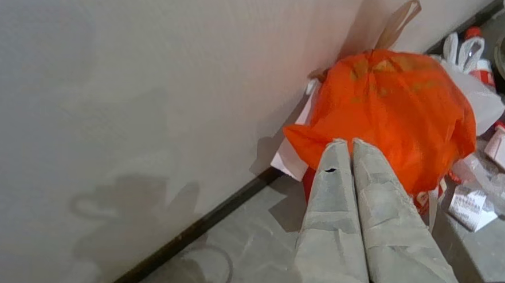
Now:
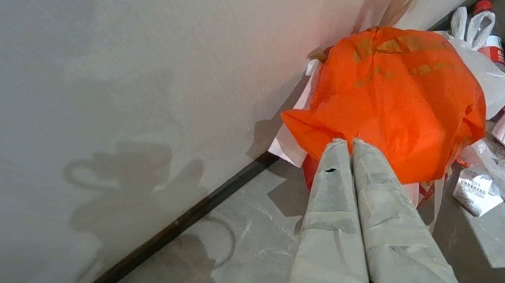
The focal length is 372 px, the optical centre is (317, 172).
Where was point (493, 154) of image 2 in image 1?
[486, 171]
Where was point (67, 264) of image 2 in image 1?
[74, 275]
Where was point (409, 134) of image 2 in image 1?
[403, 146]
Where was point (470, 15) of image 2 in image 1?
[461, 41]
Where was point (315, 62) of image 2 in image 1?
[315, 81]
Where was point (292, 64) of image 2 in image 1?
[292, 84]
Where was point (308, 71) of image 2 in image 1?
[308, 90]
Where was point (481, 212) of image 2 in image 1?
[476, 228]
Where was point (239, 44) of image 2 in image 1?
[246, 63]
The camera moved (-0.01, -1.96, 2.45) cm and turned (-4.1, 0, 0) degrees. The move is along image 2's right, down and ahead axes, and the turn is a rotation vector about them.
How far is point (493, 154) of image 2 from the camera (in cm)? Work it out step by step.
In image 1: (486, 171)
Lens distortion: small
With the camera's turn undone = (486, 171) rotated by (4.1, 0, 0) degrees = (486, 144)
Parallax in y = 144 − 154 = -10 px
Pixels from centre = 144 − 172 = -28 px
Depth = (focal length × move down − pixels from centre × move ahead) / parallax = (372 × (-1.96) − (-28) × 2.45) / (-10) = (-729.12 − (-68.6)) / (-10) = -660.52 / (-10) = 66.1 cm
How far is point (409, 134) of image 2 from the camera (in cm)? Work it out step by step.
In image 1: (403, 146)
Lens distortion: small
With the camera's turn undone = (403, 146) rotated by (4.1, 0, 0) degrees = (404, 119)
Parallax in y = 119 − 134 = -15 px
Pixels from centre = 119 − 172 = -53 px
Depth = (focal length × move down − pixels from centre × move ahead) / parallax = (372 × (-1.96) − (-53) × 2.45) / (-15) = (-729.12 − (-129.85)) / (-15) = -599.27 / (-15) = 40.0 cm
